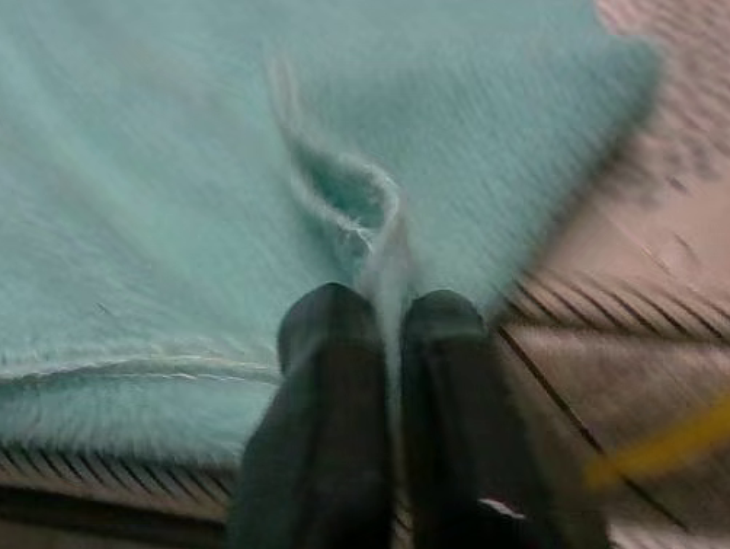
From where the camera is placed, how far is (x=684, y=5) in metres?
0.16

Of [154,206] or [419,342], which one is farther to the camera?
[154,206]

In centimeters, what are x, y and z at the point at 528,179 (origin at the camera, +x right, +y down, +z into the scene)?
(3.2, -1.8, 11.7)

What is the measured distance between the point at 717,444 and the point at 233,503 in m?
0.10

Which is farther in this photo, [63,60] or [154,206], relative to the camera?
[63,60]

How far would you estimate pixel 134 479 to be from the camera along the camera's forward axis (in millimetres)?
105

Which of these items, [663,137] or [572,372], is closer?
[572,372]

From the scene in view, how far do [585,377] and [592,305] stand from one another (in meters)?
0.01

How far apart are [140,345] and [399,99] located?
0.226ft

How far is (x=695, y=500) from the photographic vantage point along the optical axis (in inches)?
5.10

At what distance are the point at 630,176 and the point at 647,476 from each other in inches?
2.47

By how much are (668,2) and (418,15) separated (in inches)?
2.66

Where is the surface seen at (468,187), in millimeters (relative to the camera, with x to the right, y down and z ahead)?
(20, -16, 113)

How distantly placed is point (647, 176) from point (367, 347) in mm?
83

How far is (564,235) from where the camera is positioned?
119 mm

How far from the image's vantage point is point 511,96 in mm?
123

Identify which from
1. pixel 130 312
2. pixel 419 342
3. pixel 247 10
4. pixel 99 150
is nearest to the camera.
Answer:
pixel 419 342

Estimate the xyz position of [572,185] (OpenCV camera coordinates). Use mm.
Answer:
(42, -18, 122)

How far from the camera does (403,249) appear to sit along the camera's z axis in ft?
0.34

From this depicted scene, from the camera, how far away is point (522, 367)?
11.1 cm

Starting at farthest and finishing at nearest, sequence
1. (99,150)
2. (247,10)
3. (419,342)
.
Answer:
(247,10) > (99,150) > (419,342)

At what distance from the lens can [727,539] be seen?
0.449 ft

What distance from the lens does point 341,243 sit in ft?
0.35
